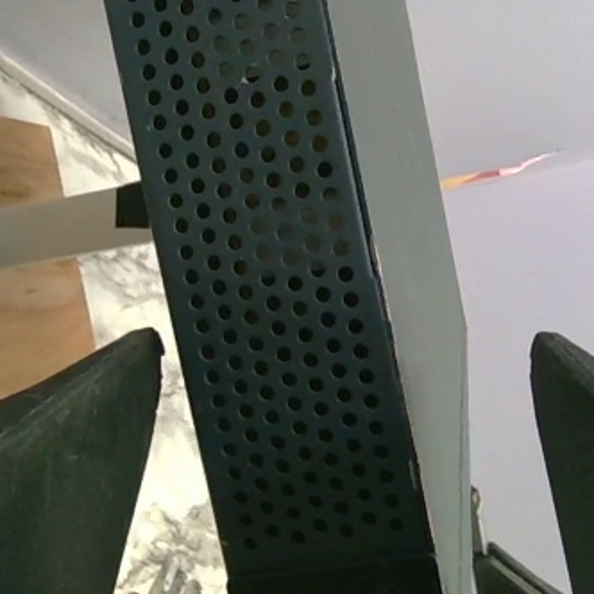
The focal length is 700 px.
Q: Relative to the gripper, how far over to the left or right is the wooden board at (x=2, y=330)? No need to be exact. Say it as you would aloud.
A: Ten inches to the left
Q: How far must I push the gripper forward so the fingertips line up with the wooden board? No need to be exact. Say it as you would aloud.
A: Seven inches
